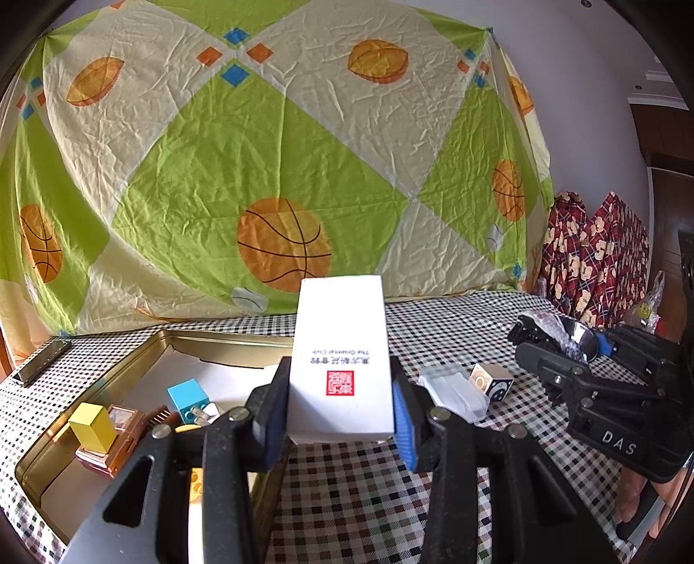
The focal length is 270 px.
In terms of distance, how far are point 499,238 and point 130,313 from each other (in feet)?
2.673

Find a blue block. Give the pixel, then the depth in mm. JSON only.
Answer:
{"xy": [187, 395], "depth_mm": 199}

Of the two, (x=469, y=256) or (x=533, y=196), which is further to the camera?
(x=533, y=196)

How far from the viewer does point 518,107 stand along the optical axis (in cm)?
48.1

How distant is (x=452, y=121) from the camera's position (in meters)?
0.438

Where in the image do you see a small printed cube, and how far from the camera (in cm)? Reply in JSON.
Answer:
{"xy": [492, 382], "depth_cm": 22.2}

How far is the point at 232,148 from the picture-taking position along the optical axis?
0.341 meters

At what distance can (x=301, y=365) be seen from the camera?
0.340ft

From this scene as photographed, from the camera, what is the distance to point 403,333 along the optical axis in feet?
1.340

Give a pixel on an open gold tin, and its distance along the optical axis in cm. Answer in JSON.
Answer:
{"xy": [143, 347], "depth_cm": 25.1}

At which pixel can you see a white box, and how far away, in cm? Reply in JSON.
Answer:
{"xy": [341, 360], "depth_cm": 10.4}

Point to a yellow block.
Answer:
(92, 427)

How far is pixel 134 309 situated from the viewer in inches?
14.94

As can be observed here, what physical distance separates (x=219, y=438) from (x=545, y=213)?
3.121 ft

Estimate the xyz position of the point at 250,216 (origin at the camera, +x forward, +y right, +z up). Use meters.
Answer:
(0.385, -0.139, 0.126)

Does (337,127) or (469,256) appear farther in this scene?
(469,256)

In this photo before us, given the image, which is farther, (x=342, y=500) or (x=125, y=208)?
(x=125, y=208)

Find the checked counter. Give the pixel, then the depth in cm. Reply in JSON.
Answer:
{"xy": [347, 498], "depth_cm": 14.9}

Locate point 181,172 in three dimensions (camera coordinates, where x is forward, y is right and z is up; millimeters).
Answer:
(326, -246, 194)

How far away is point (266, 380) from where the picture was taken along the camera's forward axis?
284mm

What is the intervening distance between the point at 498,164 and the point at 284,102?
1.641 feet

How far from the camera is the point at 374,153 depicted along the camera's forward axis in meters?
0.415

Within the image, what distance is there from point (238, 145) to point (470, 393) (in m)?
0.453
